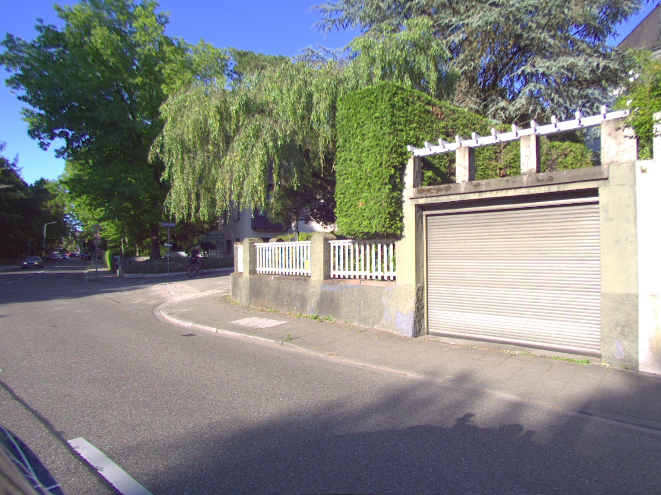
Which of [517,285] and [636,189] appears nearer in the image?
[636,189]

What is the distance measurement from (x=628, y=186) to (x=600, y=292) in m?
1.49

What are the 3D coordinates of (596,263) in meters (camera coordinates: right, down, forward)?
(3.84, 0.22, 5.80)

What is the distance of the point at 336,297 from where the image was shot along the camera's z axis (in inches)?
342

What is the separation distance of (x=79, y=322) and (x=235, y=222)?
76.2ft

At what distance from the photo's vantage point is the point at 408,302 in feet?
24.6

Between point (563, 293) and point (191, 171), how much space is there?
9.60 metres

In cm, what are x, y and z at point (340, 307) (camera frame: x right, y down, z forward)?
(21, 122, 854)

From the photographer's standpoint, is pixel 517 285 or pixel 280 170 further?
pixel 280 170

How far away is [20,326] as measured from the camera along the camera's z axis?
9.61 m

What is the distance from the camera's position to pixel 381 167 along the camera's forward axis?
7439 mm

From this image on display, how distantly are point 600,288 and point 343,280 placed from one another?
5.10m

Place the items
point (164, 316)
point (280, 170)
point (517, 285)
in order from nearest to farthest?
point (517, 285), point (280, 170), point (164, 316)

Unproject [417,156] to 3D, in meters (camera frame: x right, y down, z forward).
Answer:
(1.62, -1.63, 7.56)

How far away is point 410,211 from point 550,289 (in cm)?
267

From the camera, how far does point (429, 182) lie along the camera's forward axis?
791cm

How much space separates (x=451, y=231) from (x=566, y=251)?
1891 mm

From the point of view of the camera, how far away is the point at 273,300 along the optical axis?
1020 cm

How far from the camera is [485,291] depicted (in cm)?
693

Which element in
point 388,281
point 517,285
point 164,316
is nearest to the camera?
point 517,285

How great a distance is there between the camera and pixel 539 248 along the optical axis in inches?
251

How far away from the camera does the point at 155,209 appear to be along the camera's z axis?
31.5 metres

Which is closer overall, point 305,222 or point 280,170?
point 280,170
